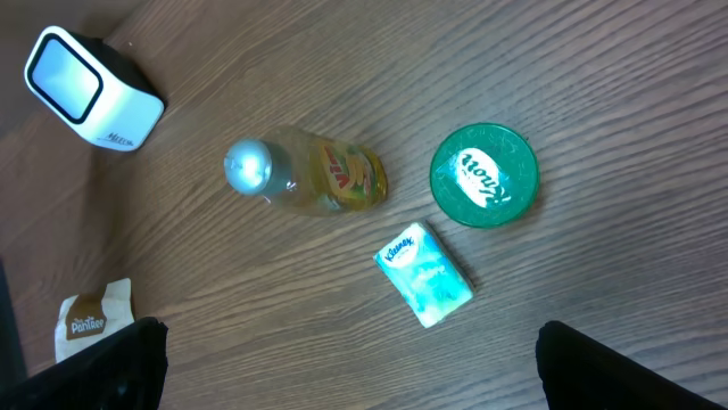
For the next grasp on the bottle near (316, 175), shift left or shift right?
left

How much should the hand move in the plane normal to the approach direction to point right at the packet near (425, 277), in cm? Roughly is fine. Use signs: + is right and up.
5, -11

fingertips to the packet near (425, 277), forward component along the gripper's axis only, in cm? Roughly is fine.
17

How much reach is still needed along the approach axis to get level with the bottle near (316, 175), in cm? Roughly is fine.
14

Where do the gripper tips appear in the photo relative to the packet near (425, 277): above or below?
below

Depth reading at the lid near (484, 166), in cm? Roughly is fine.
22

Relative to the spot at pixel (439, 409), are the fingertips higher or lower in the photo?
higher

